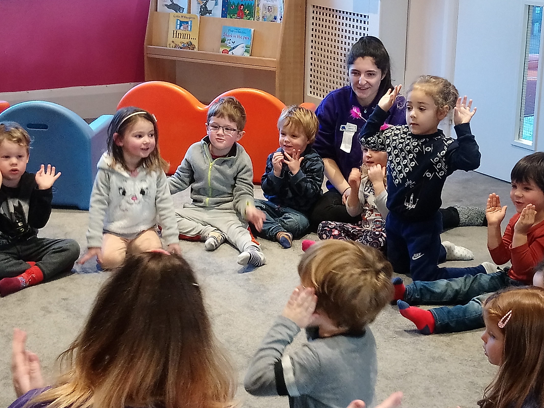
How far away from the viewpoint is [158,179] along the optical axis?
10.6 ft

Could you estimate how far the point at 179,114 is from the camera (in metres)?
4.21

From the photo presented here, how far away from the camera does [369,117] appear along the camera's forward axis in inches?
128

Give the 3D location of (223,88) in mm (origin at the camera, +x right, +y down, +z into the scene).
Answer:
(-355, -835, 5692)

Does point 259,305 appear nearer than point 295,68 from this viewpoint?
Yes

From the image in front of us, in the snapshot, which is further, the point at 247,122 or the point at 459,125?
the point at 247,122

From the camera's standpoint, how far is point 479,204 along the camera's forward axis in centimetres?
401

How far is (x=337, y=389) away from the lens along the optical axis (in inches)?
63.7

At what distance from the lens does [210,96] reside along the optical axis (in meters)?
5.77

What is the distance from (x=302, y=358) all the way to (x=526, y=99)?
10.0 ft

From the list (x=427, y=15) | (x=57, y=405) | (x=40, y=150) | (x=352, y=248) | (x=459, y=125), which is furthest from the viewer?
(x=427, y=15)

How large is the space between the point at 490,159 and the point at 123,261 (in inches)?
137

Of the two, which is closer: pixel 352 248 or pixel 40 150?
pixel 352 248

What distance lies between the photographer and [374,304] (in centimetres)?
161

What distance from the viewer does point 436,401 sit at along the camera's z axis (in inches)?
89.8

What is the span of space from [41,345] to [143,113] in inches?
39.0

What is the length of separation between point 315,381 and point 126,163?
5.82 ft

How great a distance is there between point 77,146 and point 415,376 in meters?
2.08

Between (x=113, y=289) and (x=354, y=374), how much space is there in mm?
580

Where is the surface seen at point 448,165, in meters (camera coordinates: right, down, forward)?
(0.66, -0.14, 2.92)

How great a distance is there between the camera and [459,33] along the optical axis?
14.6ft

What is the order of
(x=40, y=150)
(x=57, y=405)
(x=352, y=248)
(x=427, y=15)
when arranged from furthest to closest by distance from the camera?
1. (x=427, y=15)
2. (x=40, y=150)
3. (x=352, y=248)
4. (x=57, y=405)

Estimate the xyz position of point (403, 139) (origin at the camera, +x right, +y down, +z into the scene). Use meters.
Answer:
(0.50, -0.25, 2.99)
